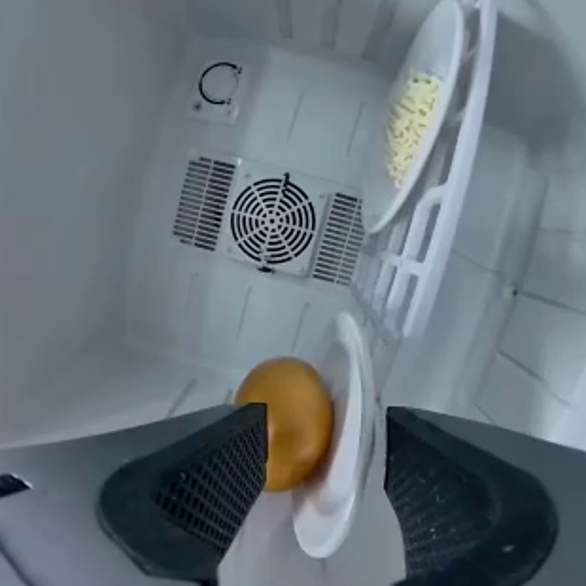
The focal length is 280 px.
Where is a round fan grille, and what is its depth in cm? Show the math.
Position in the image: (271, 212)
Opposite edges: (273, 178), (273, 263)
Size in the image = 263 - 178 = 85 px
Physical size ~ 7.8 cm
Distance from the camera = focal length * physical size / size in the image = 280 * 7.8 / 85 = 25.7 cm
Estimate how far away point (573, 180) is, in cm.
20.0
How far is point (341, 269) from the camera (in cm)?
27.4
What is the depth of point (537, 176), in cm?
24.6
